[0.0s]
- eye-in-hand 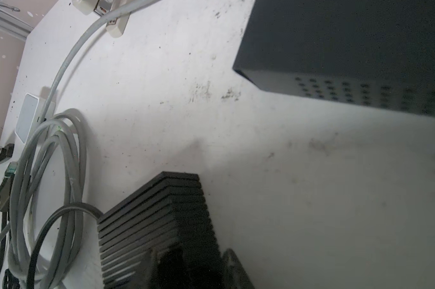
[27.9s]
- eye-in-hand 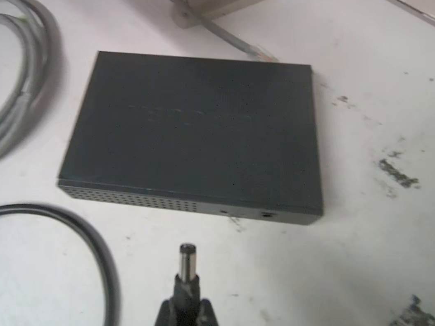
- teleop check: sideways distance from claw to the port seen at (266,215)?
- 2.0 in right
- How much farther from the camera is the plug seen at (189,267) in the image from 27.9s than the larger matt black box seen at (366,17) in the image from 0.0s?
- 0.9 in
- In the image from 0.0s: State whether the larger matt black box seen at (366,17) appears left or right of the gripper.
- right
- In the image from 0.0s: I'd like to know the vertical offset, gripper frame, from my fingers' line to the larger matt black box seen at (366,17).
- 3.5 in up
